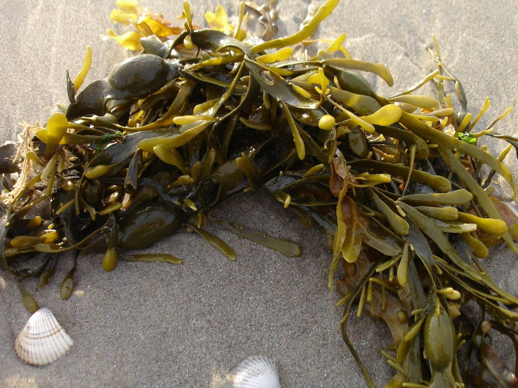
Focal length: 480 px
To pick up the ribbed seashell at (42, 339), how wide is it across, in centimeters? My estimate is 3.0 cm.
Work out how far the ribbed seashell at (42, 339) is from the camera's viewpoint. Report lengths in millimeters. 271 mm or so.
